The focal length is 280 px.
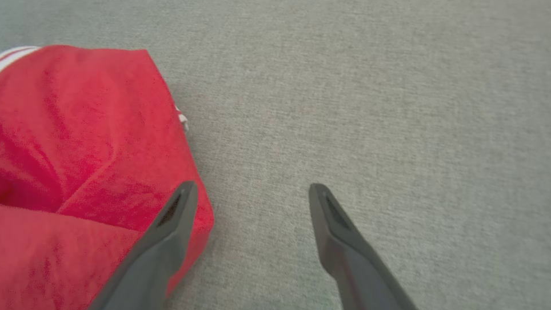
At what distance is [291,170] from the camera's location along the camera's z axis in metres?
0.172

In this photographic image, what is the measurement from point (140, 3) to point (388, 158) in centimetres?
27.2

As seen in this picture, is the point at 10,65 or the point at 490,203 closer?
the point at 10,65

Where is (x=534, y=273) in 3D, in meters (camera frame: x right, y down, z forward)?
(0.126, 0.058, 0.143)

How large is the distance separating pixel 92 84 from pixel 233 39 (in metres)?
0.127

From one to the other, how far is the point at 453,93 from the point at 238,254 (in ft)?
0.552

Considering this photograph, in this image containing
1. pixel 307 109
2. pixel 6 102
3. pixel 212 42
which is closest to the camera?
pixel 6 102

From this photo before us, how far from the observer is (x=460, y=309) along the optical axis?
0.452ft

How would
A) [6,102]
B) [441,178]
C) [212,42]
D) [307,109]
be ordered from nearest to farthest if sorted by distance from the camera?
1. [6,102]
2. [441,178]
3. [307,109]
4. [212,42]

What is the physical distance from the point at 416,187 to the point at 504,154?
5.6 cm

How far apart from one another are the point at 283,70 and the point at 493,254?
164mm

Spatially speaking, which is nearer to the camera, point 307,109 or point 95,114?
point 95,114

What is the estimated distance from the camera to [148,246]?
0.071m

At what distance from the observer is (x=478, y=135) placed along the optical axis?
0.177 meters

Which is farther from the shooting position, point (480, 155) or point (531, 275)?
point (480, 155)

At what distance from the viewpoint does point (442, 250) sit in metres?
0.149

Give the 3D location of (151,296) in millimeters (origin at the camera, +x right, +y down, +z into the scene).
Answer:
(-29, 34, 62)

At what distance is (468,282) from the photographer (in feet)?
0.468

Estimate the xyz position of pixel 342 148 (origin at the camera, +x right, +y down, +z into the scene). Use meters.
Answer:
(0.040, -0.003, 0.177)

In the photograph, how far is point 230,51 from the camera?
0.222 meters

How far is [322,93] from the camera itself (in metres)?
0.197

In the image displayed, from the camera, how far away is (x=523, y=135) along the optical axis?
17.6cm

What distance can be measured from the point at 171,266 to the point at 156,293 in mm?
12
